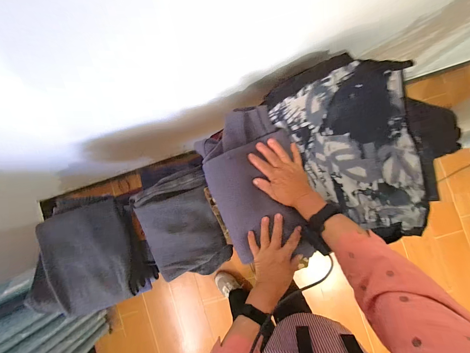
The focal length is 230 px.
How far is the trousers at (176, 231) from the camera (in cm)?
57.8
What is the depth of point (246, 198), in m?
0.509
